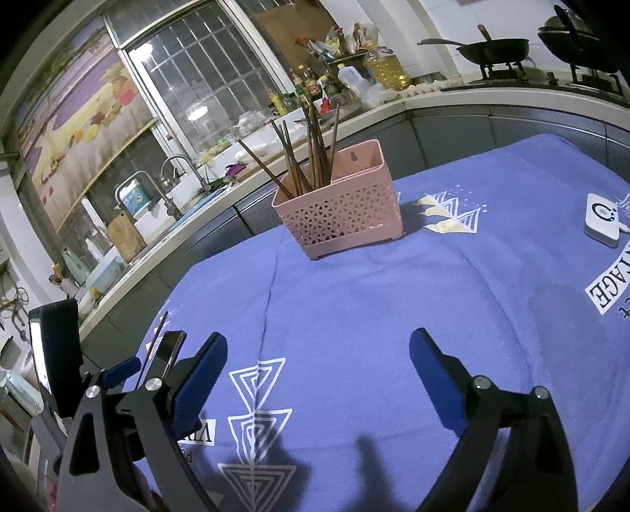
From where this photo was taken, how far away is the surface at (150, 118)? Approximately 90.9cm.
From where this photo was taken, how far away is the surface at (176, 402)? Approximately 6.4cm.
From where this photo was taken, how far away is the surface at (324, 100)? Approximately 103.0cm.
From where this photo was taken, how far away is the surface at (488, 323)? Approximately 17.4cm.
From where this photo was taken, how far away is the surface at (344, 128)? Approximately 72.8cm.
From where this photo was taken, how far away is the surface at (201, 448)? Approximately 20.7cm.
